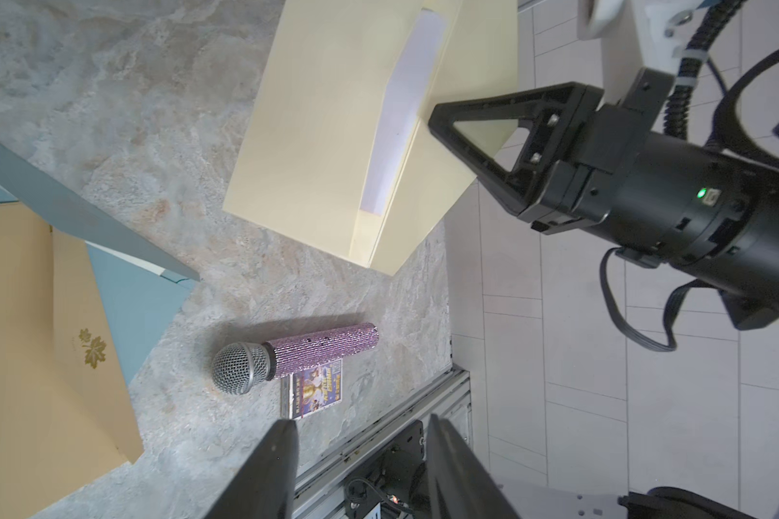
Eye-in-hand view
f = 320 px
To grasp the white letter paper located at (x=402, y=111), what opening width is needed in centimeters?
around 2.5 cm
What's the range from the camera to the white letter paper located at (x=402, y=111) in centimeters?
around 22.0 cm
